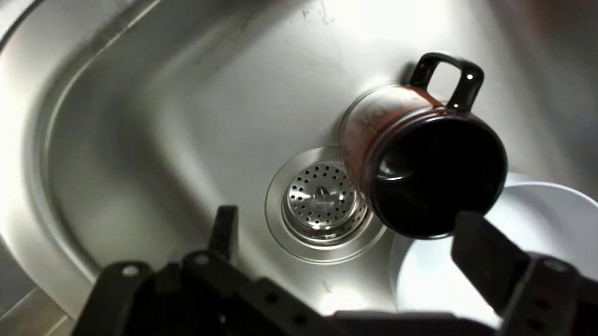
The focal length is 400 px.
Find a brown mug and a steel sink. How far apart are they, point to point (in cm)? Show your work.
Brown mug: at (437, 177), depth ≈ 30.1 cm
Steel sink: at (236, 125), depth ≈ 32.8 cm
Gap across the image ≈ 15.7 cm
Depth gap = 32.8 − 30.1 = 2.7 cm
Distance = √(gap across the image² + depth gap²) = √(15.7² + 2.7²) = 15.9 cm
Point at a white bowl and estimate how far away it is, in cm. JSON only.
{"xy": [550, 222], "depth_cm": 37.0}
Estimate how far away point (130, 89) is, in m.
0.281
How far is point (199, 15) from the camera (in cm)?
27.8
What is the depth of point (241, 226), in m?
0.358
